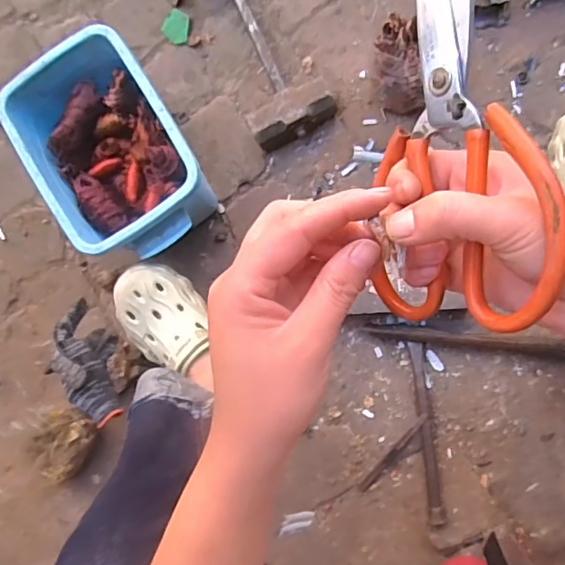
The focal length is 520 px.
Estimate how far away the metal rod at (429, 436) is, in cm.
78.6
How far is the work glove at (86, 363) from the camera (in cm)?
69.4
